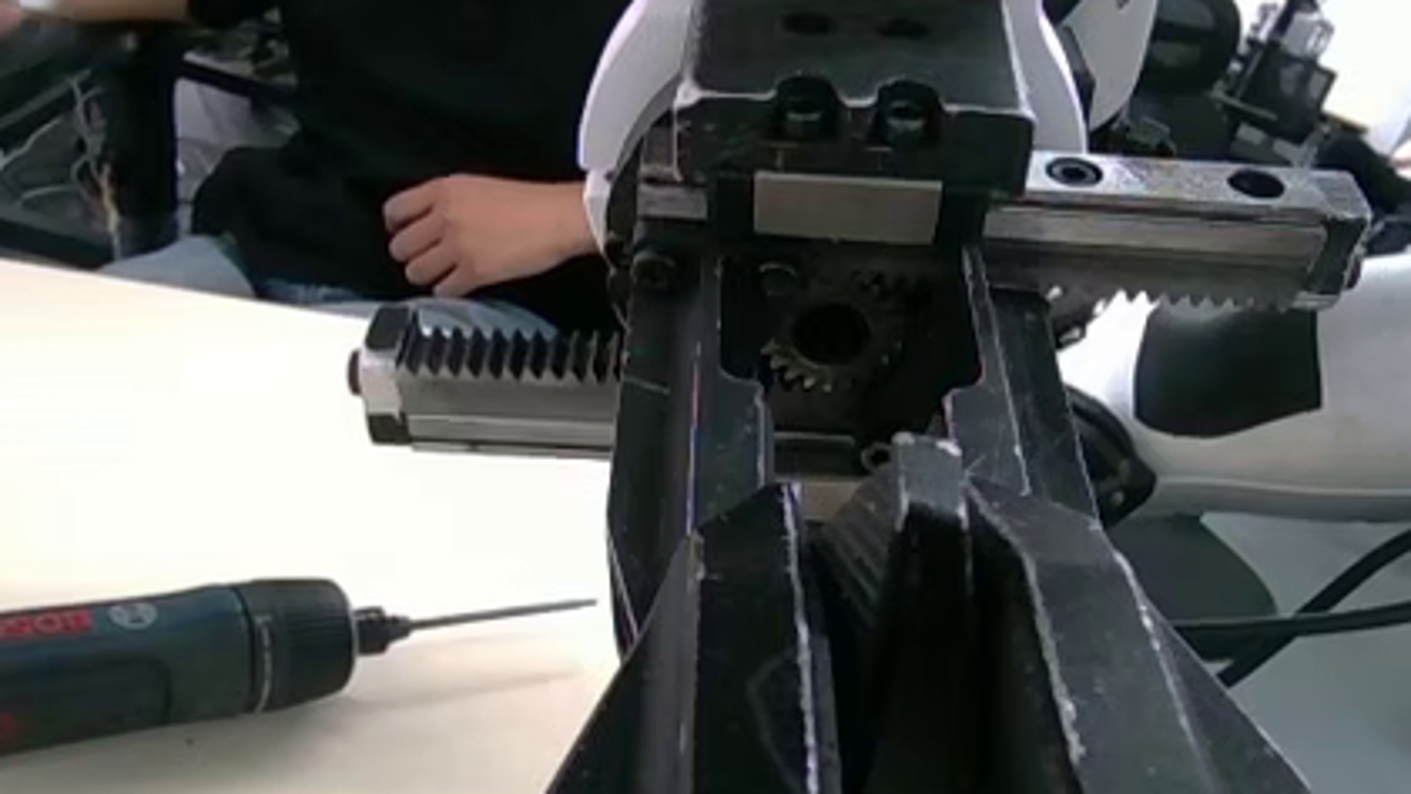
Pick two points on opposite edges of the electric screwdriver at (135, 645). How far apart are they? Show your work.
Physical span ≈ 3.4 cm
Opposite edges: (129, 602), (147, 725)
Apparent span = sqrt((147 - 129)^2 + (725 - 602)^2) = 124 px
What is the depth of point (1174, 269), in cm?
13.8
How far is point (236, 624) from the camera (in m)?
0.37
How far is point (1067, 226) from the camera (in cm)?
13.6
